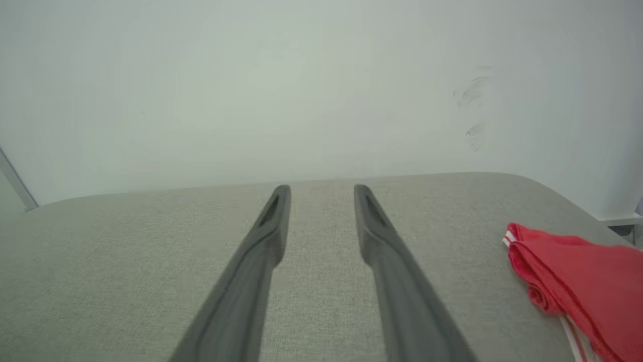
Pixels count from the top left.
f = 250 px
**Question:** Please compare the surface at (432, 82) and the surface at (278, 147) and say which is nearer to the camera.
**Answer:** The surface at (432, 82)

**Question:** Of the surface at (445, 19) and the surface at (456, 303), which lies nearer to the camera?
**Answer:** The surface at (456, 303)

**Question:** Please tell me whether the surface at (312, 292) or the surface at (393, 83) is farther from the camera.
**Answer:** The surface at (393, 83)

